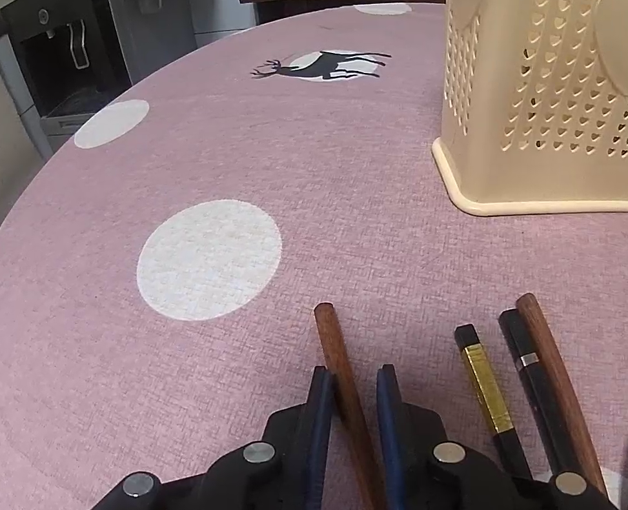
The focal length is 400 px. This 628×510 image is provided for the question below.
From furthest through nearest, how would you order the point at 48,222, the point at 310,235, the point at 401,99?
the point at 401,99 > the point at 48,222 > the point at 310,235

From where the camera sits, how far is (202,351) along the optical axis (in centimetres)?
14.2

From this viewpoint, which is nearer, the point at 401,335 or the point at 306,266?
the point at 401,335

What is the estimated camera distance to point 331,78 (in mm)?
277

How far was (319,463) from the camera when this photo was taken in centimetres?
7.9

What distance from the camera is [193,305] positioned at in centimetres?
15.6

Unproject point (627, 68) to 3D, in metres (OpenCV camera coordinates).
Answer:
(0.117, -0.075, 0.104)

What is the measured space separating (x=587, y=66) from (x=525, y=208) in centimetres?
7.5

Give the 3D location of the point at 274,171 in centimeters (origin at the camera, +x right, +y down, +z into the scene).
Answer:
(-2.1, -4.4, 20.7)

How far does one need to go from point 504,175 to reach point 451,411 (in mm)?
102

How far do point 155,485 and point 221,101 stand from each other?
0.26m

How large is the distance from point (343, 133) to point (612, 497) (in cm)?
22.1

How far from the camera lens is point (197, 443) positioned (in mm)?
119

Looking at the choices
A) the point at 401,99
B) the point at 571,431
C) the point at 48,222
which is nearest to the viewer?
the point at 571,431

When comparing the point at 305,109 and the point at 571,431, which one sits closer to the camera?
the point at 571,431

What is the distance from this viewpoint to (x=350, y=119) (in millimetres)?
235

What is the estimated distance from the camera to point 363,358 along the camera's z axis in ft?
0.44

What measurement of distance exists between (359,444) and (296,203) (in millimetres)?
115

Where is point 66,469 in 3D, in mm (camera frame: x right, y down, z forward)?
(-97, 78, 113)

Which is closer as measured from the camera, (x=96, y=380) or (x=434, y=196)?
(x=96, y=380)

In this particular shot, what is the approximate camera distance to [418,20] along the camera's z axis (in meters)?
0.37

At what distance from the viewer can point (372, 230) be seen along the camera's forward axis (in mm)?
172
